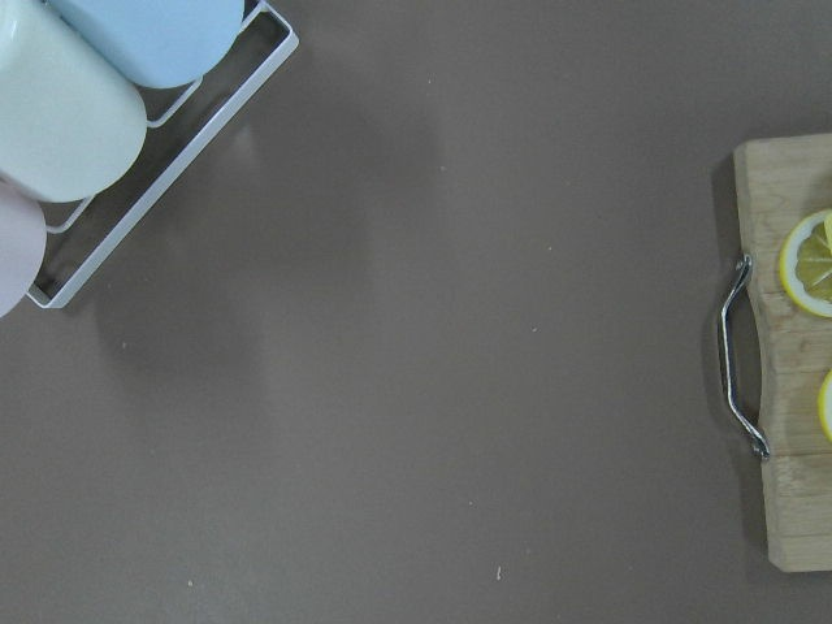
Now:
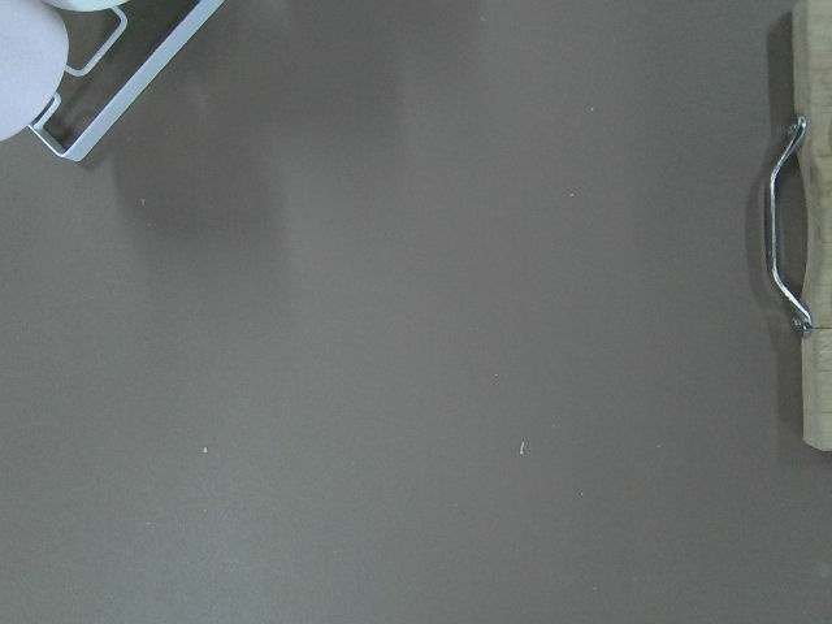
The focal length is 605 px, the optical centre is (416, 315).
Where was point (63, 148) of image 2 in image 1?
[47, 298]
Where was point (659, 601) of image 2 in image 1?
out of view
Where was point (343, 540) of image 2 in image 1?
out of view
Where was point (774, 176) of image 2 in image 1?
[725, 308]
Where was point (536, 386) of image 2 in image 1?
[509, 515]
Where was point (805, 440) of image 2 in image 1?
[770, 561]
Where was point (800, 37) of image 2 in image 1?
[742, 179]
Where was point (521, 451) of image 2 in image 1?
[498, 579]
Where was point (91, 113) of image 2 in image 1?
[73, 263]
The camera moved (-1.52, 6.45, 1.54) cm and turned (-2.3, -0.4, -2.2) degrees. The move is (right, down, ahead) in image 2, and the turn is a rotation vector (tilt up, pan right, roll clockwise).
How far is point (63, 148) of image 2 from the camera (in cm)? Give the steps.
In image 1: (47, 298)
Lens distortion: small
Without the rotation = (47, 298) rotated by (2.3, 0.4, 2.2) degrees = (53, 260)
Shift in y = 260 - 148 = 112 px
Pixels from centre = 260 - 315 = -55 px
Depth = (focal length × move down - pixels from centre × move ahead) / shift = (605 × 6.45 - (-55) × 1.54) / 112 = (3902.25 - (-84.7)) / 112 = 3986.95 / 112 = 35.6 cm
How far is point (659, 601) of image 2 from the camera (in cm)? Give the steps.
In image 1: out of view, so can't triangulate
Depth by eye ≈ 34.4 cm
